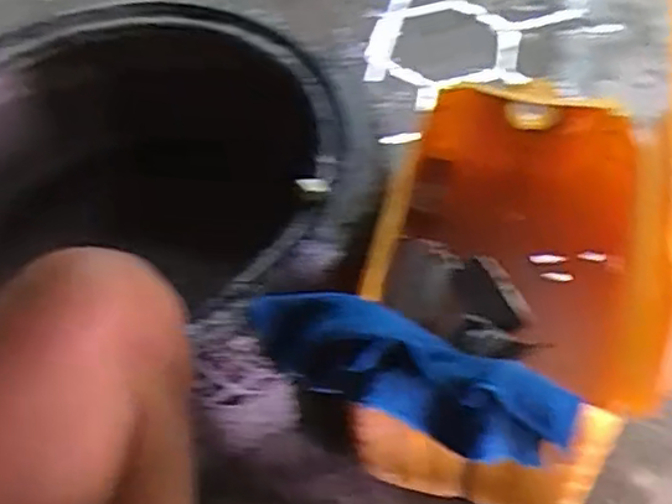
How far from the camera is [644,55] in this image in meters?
1.185

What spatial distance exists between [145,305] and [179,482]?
112 mm

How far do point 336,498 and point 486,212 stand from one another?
415mm

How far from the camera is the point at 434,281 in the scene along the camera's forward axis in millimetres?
788

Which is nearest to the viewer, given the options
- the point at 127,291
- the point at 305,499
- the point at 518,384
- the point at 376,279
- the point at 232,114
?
the point at 127,291

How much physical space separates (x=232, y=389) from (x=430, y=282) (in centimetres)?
23.4

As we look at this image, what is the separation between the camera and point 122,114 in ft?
3.573

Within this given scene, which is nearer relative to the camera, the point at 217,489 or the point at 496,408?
the point at 496,408

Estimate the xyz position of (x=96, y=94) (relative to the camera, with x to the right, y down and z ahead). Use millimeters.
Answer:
(-339, -223, 1081)

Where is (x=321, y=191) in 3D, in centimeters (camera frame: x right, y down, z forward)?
(-1.4, -6.1, 76.7)

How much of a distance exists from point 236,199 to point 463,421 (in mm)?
578

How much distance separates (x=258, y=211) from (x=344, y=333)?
0.460 m

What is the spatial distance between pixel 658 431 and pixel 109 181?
0.824 meters

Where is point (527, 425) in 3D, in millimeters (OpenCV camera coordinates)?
(146, 132, 573)

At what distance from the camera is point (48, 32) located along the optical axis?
110.1 centimetres

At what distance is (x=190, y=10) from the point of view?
102.7 cm

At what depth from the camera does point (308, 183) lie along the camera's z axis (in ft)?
2.547

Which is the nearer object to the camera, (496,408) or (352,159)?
(496,408)

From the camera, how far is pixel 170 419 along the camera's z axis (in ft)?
1.558

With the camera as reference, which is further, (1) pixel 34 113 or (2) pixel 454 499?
(1) pixel 34 113

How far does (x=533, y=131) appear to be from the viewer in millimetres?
847

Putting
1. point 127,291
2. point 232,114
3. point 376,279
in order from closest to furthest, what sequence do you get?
1. point 127,291
2. point 376,279
3. point 232,114

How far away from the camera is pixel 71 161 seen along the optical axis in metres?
1.146
